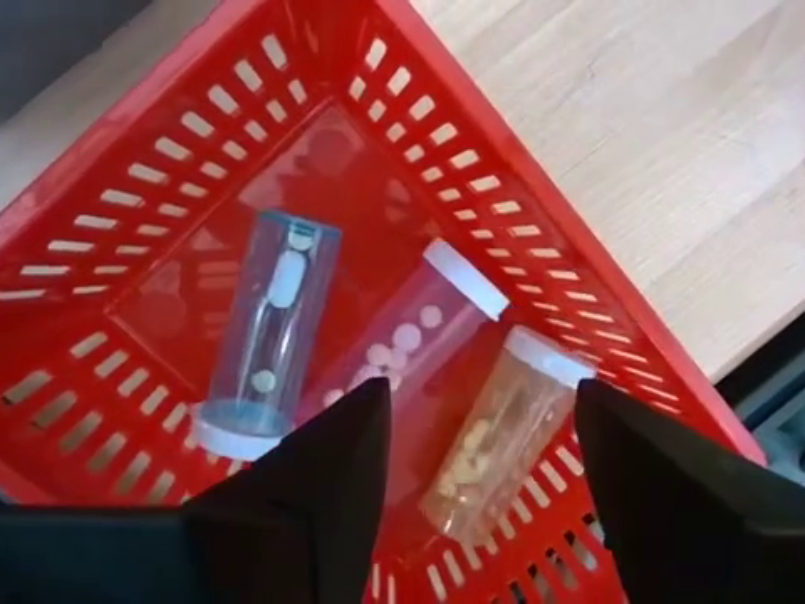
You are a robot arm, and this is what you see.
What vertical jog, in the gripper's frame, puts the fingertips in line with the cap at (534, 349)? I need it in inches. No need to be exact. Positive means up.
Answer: -1
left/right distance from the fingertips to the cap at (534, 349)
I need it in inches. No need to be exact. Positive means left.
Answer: -1
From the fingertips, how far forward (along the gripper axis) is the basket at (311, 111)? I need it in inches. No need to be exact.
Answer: 4
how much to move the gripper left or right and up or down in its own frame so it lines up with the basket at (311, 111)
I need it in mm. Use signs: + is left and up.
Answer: [49, 55]
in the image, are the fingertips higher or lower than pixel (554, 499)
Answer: higher
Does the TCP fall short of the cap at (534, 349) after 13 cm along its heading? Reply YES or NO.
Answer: NO
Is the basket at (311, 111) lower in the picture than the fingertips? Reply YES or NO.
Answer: NO
